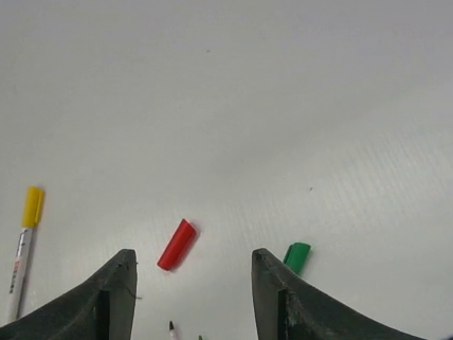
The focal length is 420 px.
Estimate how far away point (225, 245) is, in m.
0.31
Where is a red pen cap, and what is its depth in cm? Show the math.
Position in the image: (183, 237)
Edges: (165, 269), (191, 224)
Apparent size = sqrt((191 - 165)^2 + (269 - 224)^2) = 52 px
Actual size: about 4.0 cm
Distance = focal length * actual size / apparent size = 420 * 4.0 / 52 = 32.3 cm
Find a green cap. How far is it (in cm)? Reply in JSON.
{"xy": [299, 250], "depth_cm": 28.3}
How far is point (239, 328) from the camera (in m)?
0.29
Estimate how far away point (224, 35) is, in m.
0.37
